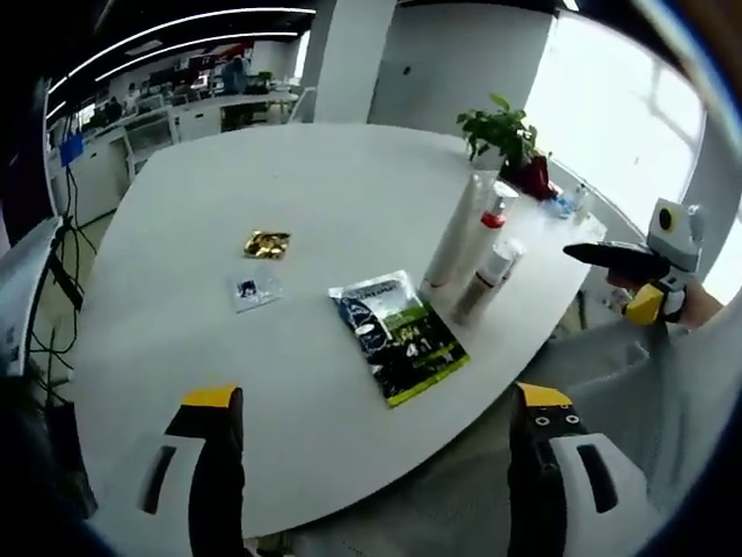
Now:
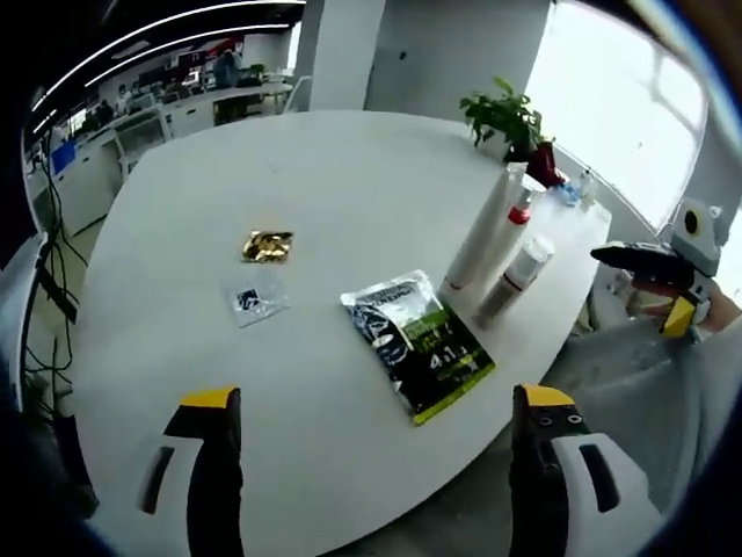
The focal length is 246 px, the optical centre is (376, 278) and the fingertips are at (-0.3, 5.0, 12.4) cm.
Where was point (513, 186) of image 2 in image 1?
[482, 191]
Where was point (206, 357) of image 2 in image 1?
[205, 339]
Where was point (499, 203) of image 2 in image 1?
[469, 206]
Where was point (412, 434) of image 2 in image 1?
[387, 416]
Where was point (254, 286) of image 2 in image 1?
[253, 278]
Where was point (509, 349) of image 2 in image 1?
[485, 345]
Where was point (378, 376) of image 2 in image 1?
[359, 361]
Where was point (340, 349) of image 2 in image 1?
[326, 337]
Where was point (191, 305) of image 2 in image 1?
[194, 293]
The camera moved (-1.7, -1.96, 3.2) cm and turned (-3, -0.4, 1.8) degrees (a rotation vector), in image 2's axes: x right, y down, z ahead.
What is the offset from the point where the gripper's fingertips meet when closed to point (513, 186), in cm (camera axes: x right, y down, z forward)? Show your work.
Same point in image 1: (482, 191)
Lens distortion: too large to triangulate
Depth ≈ 18.3 cm
Right of the camera ≈ 12.1 cm
Down from the camera ≈ -8.2 cm
Offset = (right, down, depth) - fingertips = (12.1, -8.2, 18.3) - (-0.3, 5.0, 12.4) = (12.4, -13.2, 5.9) cm
Between the fingers? no
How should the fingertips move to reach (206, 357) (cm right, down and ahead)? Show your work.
Same point in image 1: (205, 339)
Lens distortion: too large to triangulate
Depth ≈ 19.7 cm
Right of the camera ≈ -17.3 cm
Down from the camera ≈ 8.1 cm
Offset = (right, down, depth) - fingertips = (-17.3, 8.1, 19.7) - (-0.3, 5.0, 12.4) = (-17.0, 3.1, 7.3) cm
Between the fingers? no
